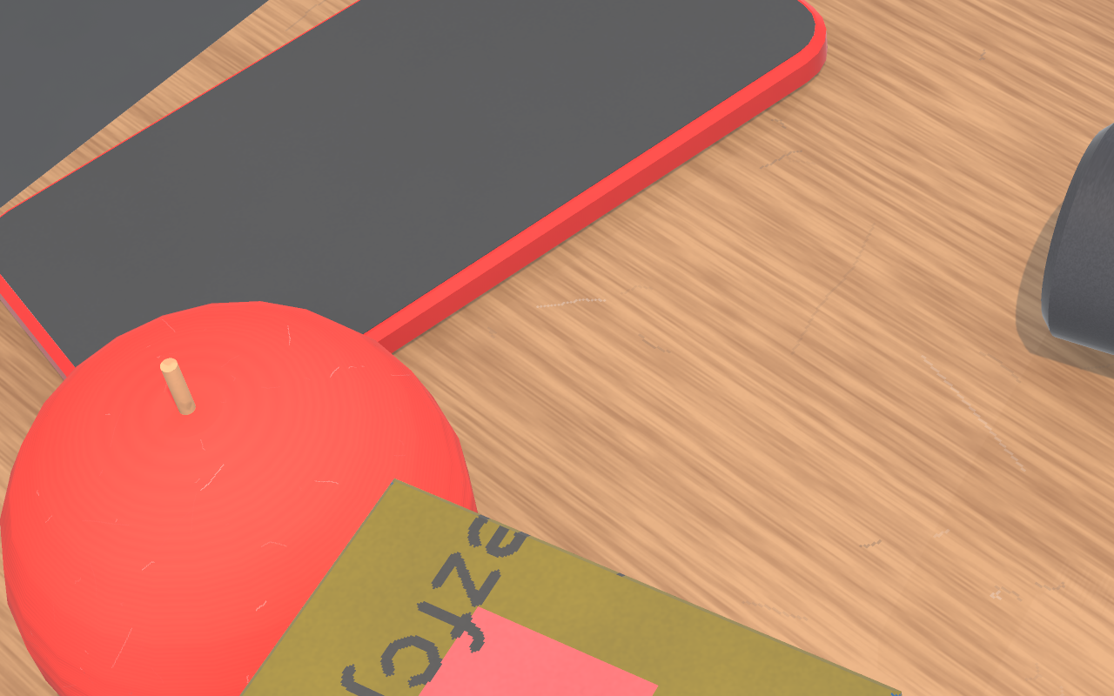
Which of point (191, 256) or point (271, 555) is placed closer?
point (271, 555)

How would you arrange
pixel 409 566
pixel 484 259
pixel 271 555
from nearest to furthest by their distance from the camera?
pixel 409 566 → pixel 271 555 → pixel 484 259

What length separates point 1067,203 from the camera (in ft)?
1.27

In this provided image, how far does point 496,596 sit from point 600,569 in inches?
0.53

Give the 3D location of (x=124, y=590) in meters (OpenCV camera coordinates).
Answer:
(-0.061, 0.034, 0.338)

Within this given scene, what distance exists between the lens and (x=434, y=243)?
0.44m

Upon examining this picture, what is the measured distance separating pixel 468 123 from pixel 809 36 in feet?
0.22

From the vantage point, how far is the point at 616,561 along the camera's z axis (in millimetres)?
399

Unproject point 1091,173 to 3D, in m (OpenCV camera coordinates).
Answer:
(0.086, -0.028, 0.388)

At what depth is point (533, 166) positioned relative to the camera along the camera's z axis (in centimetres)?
44.5

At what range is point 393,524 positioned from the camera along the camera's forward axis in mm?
311

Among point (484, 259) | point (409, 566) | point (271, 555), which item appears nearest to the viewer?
point (409, 566)

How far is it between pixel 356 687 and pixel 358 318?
0.14 meters

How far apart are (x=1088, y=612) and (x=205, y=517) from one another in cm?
14.2

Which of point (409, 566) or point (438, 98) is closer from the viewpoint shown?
point (409, 566)

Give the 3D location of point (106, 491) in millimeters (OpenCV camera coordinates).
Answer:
(-64, 20, 341)

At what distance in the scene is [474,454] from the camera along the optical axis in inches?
16.40

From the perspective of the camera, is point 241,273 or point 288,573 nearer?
point 288,573

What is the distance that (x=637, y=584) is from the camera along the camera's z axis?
30.1cm

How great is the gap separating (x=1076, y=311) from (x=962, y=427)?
2.9 cm

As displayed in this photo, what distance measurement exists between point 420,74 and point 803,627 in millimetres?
140

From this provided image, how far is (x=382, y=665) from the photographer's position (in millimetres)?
299

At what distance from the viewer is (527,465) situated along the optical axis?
0.41 metres
